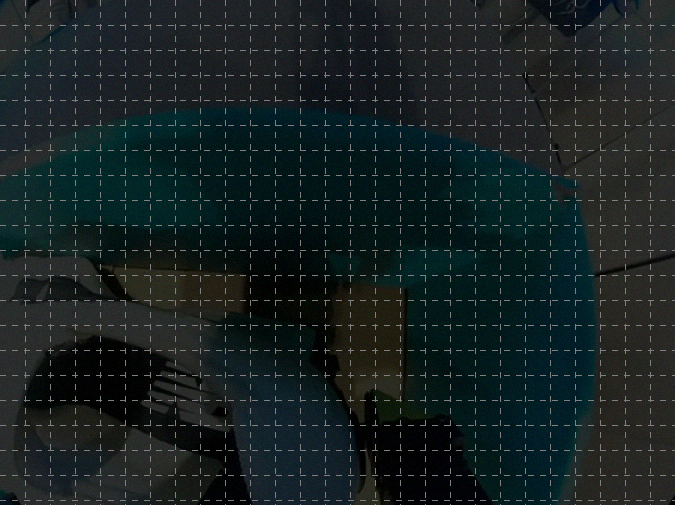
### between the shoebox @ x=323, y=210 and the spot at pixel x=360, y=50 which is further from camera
the spot at pixel x=360, y=50

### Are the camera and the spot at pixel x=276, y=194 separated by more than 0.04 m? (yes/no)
yes

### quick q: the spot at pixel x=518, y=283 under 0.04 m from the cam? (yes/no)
no

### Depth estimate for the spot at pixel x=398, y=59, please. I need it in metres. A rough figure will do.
0.27 m

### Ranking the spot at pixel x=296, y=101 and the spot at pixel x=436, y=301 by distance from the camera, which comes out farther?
the spot at pixel x=296, y=101

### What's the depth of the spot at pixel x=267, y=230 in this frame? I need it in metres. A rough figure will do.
0.10 m

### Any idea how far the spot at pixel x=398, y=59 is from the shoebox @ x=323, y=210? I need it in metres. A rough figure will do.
0.29 m

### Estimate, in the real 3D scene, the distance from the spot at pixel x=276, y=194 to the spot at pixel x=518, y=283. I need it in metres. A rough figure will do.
0.08 m

